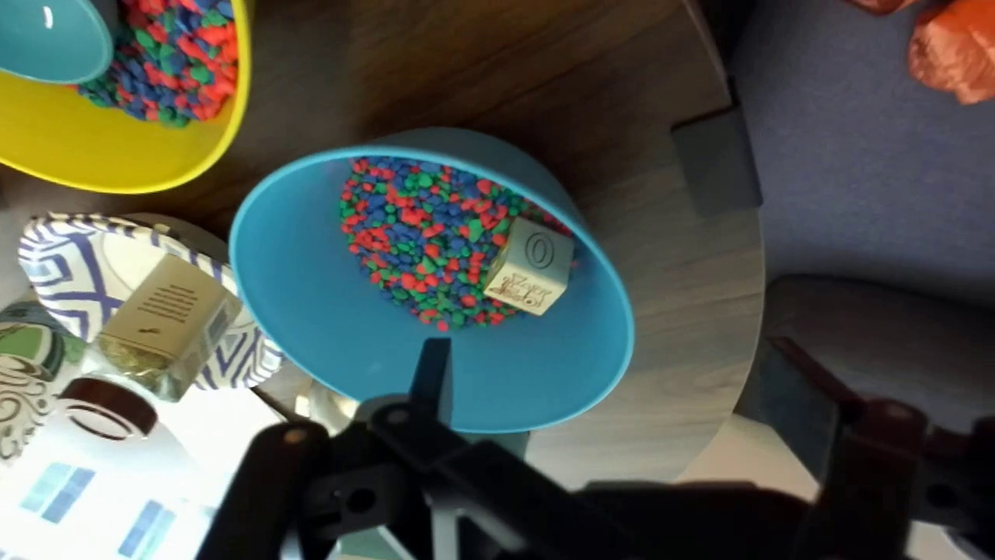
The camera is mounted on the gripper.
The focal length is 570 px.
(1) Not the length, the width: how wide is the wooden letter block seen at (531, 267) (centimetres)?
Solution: 3.3 cm.
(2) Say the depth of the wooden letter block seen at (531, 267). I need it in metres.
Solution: 0.248 m.
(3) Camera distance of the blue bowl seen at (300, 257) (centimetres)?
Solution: 27.4 cm.
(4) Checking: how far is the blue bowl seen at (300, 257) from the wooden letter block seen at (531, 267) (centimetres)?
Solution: 11.3 cm.
